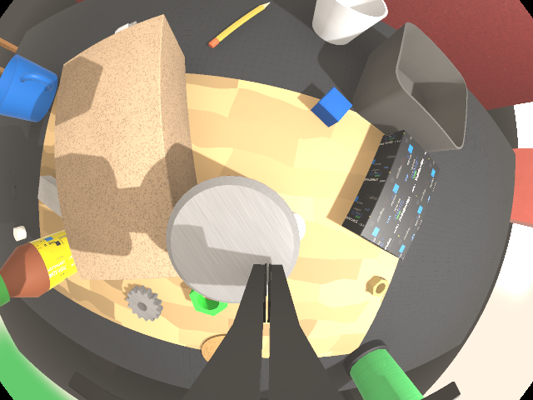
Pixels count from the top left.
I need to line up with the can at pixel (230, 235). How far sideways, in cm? 1.7cm left.
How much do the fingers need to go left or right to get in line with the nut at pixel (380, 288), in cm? 15.9cm right.
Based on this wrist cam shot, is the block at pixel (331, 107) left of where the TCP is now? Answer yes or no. No.
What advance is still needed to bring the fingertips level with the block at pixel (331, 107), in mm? 128mm.
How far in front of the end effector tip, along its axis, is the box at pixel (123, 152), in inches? 1.8in.
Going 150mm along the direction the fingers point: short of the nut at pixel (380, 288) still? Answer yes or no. No.
